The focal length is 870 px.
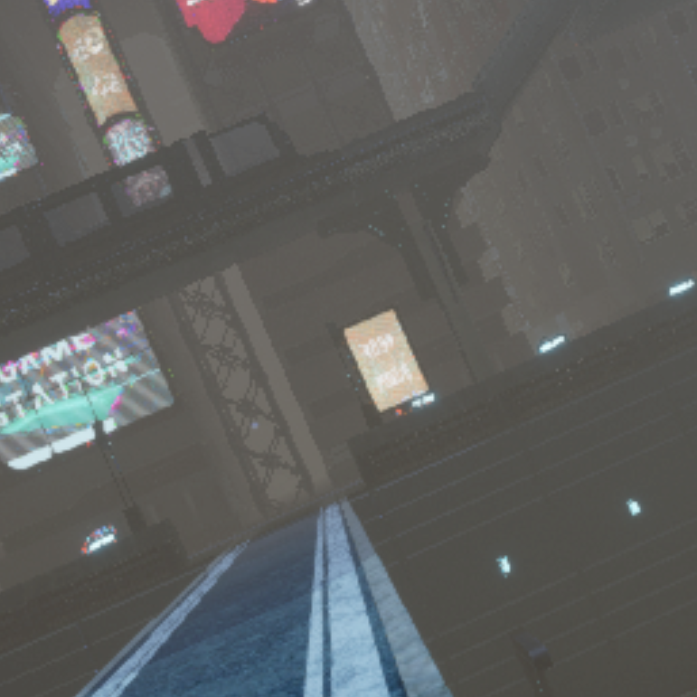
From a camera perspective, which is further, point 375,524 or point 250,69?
point 250,69

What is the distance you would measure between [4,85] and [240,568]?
113ft

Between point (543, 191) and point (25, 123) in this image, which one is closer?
point (25, 123)

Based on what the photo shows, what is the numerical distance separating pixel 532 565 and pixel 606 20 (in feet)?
77.5

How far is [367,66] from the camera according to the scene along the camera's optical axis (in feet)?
145

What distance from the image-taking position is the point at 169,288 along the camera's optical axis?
38030 mm

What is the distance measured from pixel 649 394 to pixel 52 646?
24510mm

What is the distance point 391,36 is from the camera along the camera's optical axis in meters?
71.6

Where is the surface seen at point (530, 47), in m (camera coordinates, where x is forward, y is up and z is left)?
(36.00, 11.87, -7.32)

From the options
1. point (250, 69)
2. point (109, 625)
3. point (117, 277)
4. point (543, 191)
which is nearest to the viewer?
point (109, 625)

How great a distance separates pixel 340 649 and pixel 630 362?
28.2 meters

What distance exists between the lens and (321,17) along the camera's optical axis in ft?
156

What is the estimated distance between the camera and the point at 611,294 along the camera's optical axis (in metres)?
48.6

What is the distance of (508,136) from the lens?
50378mm

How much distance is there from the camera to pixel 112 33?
46.4 meters

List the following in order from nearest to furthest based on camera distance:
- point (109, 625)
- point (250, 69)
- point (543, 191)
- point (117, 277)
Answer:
point (109, 625), point (117, 277), point (250, 69), point (543, 191)

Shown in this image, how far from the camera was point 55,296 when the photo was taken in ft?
111

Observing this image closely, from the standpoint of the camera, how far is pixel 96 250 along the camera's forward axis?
34055mm

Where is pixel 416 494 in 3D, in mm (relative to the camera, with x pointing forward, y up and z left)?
(32609, -5682, -2604)

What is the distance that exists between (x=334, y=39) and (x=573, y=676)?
3350cm

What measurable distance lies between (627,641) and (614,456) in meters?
7.05

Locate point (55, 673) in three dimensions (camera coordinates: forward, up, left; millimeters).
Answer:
(31356, -12176, 10865)

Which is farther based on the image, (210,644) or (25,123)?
(25,123)
